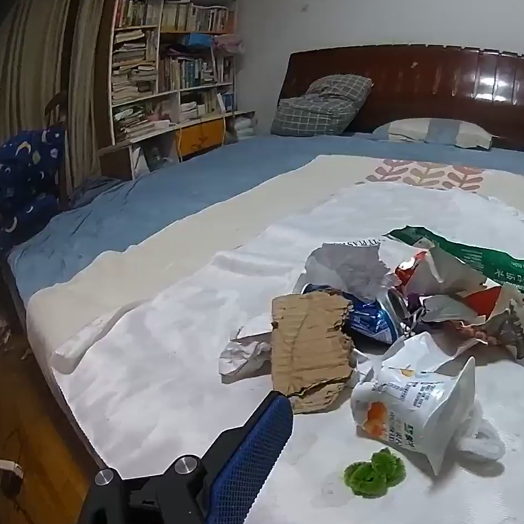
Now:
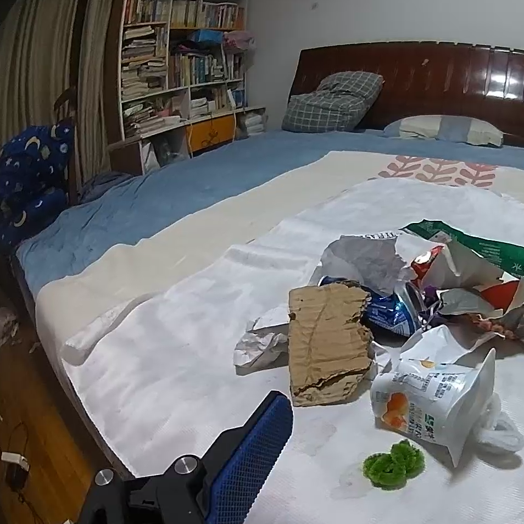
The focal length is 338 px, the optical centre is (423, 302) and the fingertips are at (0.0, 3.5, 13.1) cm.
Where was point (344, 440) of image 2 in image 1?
[325, 449]
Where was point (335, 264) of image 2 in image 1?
[319, 271]
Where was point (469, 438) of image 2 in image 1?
[450, 446]
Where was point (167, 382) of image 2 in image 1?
[154, 390]
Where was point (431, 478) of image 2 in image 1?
[413, 486]
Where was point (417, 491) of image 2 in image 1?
[398, 499]
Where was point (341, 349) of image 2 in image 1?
[322, 357]
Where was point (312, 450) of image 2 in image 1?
[293, 459]
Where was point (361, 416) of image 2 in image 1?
[342, 425]
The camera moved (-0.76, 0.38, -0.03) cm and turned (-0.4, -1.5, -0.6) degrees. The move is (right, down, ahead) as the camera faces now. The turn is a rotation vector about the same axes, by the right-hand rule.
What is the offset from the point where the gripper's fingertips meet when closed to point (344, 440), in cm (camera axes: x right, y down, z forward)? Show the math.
Match in image 1: (325, 449)
Lens distortion: too large to triangulate
Depth by eye: about 19.3 cm
Right of the camera: about -4.9 cm
Down from the camera: about 8.5 cm
From the fingertips = (right, down, depth) - fingertips = (-4.9, 8.5, 19.3) - (0.0, 3.5, 13.1) = (-4.9, 5.0, 6.2) cm
Would closing now pinch that exact spot? no
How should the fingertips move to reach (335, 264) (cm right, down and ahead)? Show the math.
Match in image 1: (319, 271)
Lens distortion: small
With the camera's turn undone = (319, 271) rotated by (0.4, 1.5, 0.6) degrees = (329, 268)
Parallax in x = 329 - 335 = -6 px, too small to triangulate
Depth by eye: about 34.6 cm
Right of the camera: about -9.3 cm
Down from the camera: about -4.0 cm
From the fingertips = (right, down, depth) - fingertips = (-9.3, -4.0, 34.6) - (0.0, 3.5, 13.1) = (-9.3, -7.5, 21.5) cm
Would closing now pinch that exact spot? no
